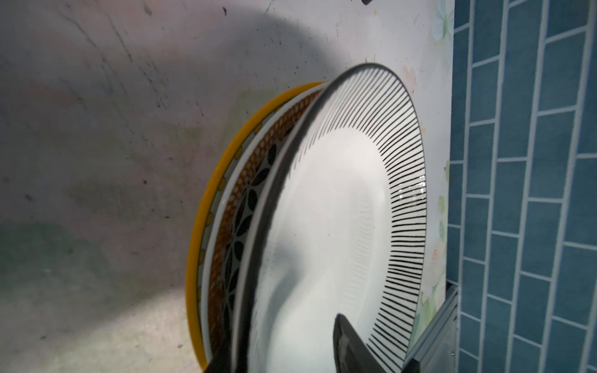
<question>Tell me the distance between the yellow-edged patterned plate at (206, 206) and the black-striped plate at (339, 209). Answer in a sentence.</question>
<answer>They're about 9.2 cm apart.</answer>
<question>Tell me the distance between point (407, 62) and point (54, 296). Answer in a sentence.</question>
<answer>They're about 34.1 cm apart.</answer>
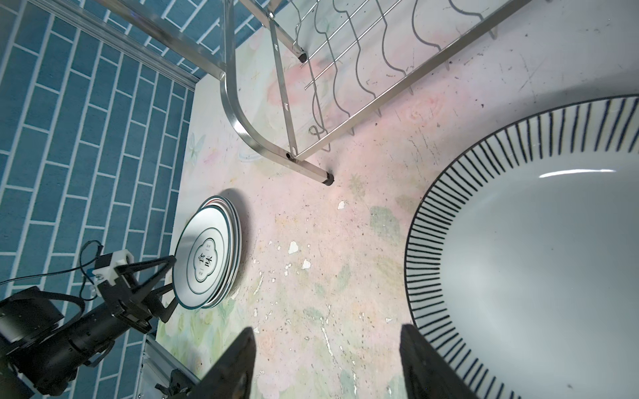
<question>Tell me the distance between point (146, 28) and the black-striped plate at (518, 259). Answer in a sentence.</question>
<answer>They're about 33.4 cm apart.</answer>
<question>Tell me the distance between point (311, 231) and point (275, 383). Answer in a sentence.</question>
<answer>They're about 21.0 cm apart.</answer>
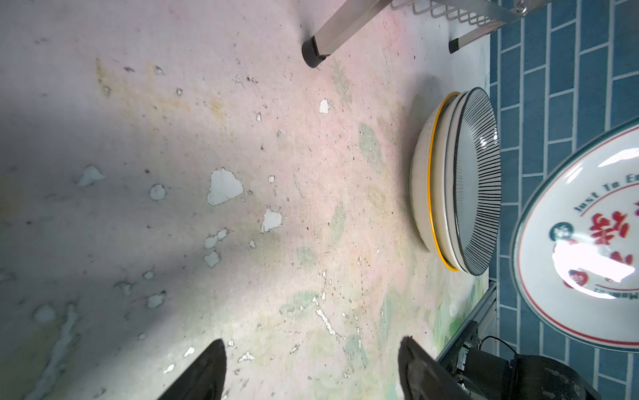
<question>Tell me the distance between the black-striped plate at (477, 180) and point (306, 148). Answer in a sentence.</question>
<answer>They're about 30.2 cm apart.</answer>
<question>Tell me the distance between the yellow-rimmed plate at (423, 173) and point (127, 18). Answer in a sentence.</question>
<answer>They're about 23.2 cm apart.</answer>
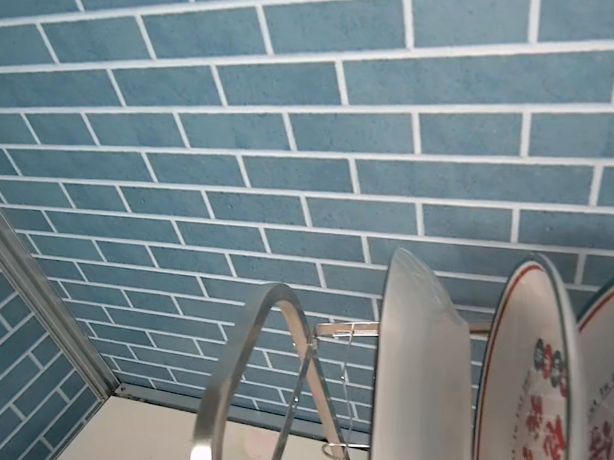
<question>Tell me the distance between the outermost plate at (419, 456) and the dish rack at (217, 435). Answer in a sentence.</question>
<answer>They're about 11.9 cm apart.</answer>
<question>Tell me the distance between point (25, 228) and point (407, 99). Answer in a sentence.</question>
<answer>They're about 58.8 cm apart.</answer>
